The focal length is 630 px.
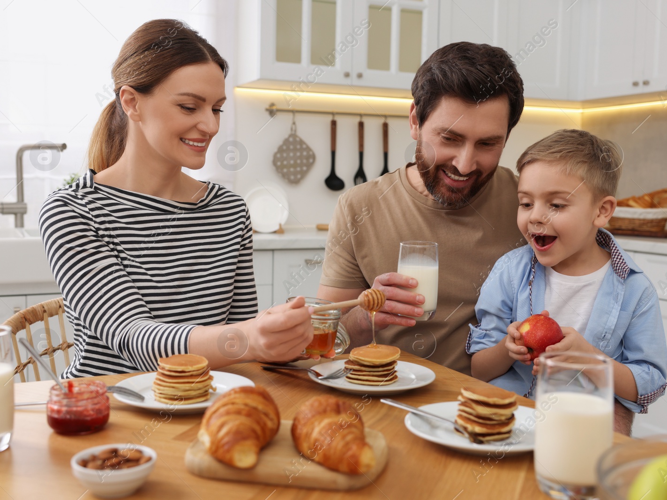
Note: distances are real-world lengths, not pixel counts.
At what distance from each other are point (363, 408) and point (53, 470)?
49 cm

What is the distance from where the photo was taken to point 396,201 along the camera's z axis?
190 cm

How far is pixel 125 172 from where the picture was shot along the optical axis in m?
1.62

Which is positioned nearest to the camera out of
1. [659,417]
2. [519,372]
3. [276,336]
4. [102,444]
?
[102,444]

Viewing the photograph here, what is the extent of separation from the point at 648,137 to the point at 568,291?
2.80m

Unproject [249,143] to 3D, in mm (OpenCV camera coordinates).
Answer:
(-495, -627, 3694)

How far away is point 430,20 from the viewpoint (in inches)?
142

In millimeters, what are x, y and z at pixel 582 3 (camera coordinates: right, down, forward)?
(1575, -1564, 4009)

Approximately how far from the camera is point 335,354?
4.48 ft

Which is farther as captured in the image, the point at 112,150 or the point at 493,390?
the point at 112,150

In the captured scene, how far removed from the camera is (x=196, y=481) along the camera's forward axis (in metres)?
0.79

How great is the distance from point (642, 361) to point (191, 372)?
104cm

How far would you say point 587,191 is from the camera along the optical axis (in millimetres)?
1533

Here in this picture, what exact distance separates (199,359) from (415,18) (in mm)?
3042

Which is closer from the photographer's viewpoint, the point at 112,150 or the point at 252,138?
the point at 112,150

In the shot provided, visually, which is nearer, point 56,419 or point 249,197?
point 56,419

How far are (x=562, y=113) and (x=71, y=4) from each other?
10.6ft

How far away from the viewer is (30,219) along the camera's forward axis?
10.7 feet

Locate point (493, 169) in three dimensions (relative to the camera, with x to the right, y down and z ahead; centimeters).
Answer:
(46, -23, 180)

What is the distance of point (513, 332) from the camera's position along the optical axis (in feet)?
4.36

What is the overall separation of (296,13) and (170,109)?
6.60 feet

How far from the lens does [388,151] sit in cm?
399

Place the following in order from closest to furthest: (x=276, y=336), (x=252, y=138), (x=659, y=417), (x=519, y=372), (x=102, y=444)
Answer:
(x=102, y=444) → (x=276, y=336) → (x=519, y=372) → (x=659, y=417) → (x=252, y=138)
